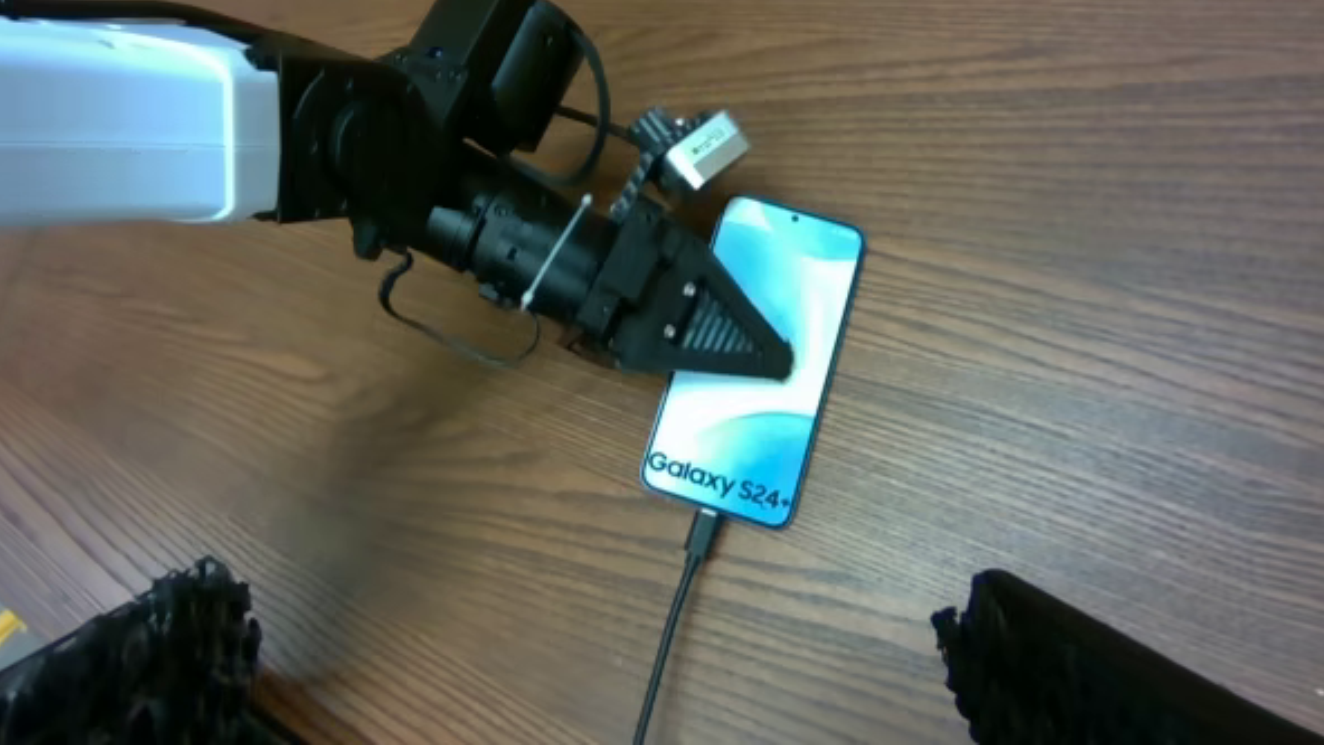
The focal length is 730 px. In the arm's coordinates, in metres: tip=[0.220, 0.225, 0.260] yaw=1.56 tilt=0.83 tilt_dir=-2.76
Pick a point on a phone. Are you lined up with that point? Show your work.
Phone: at (734, 432)
Where the gripper would land, going straight down: (844, 589)
Offset right in the image ~ -0.046 m
Offset up in the image ~ 0.074 m
Image right, in the arm's axes = (cos(yaw), sin(yaw)) = (cos(1.56), sin(1.56)) = (0.011, 1.000)
Image up, in the arm's axes = (-sin(yaw), cos(yaw)) = (-1.000, 0.011)
Move = offset right * image right + offset up * image up = -0.046 * (0.011, 1.000) + 0.074 * (-1.000, 0.011) = (-0.075, -0.045) m
Goal = tip + move = (0.220, 0.225) + (-0.075, -0.045) = (0.145, 0.180) m
Distance to move = sqrt((-0.075)**2 + (-0.045)**2) = 0.087 m
Lined up (within 0.02 m)? 0.087 >= 0.02, so no
